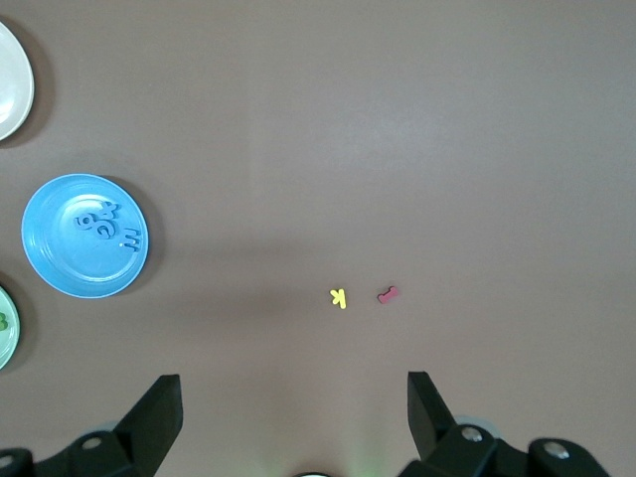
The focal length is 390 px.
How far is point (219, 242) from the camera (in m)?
0.625
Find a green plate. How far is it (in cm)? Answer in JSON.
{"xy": [10, 323], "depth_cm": 62.8}
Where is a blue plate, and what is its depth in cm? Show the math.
Location: (84, 231)
Opposite edges: (22, 236), (147, 236)
Size in pixels = 147 − 22 = 125 px
True size ≈ 19.2 cm
Depth = focal length × true size ÷ size in pixels = 390 × 19.2 ÷ 125 = 59.9 cm
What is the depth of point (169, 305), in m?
0.641
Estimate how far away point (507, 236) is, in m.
0.624
